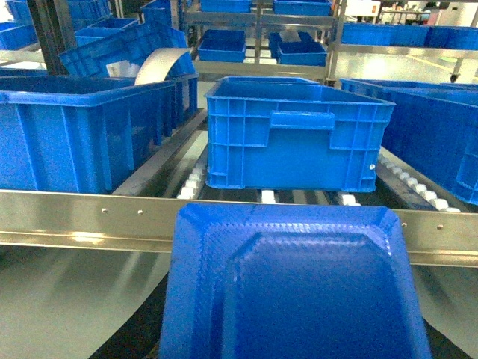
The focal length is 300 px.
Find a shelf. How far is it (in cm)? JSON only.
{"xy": [89, 218], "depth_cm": 45.5}
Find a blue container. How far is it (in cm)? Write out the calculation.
Position in the image: (295, 134)
Edges: (208, 132), (382, 135)
Apparent size = sqrt((382 - 208)**2 + (135 - 132)**2) = 174 px
Real size ~ 28.4 cm
Depth = focal length * real size / apparent size = 300 * 28.4 / 174 = 49.0 cm
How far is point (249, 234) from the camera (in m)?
0.076
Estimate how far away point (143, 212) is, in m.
0.453
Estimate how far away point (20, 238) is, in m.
0.464
